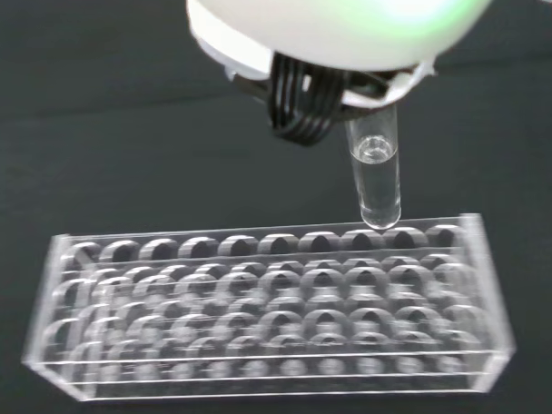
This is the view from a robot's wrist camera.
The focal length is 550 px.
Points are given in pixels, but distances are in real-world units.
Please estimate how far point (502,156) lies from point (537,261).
~3.6 inches
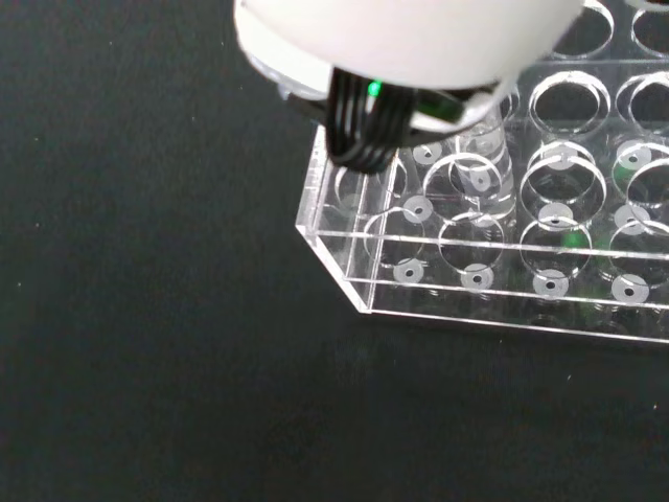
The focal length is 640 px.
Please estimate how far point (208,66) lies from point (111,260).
~3.9 inches
